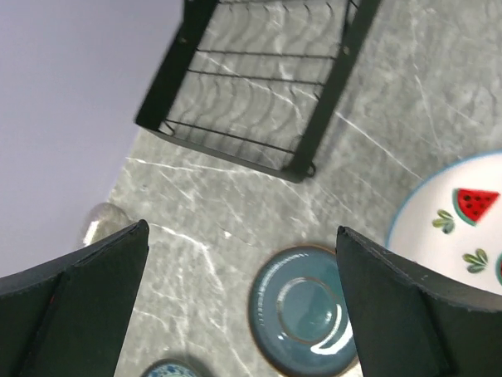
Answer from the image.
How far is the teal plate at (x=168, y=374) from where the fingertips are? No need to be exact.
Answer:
About 14 in
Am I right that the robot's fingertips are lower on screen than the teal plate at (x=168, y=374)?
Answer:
No
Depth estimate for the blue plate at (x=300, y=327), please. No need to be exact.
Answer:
About 14 in
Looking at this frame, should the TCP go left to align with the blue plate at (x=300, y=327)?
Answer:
No
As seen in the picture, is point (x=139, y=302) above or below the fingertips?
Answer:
Below
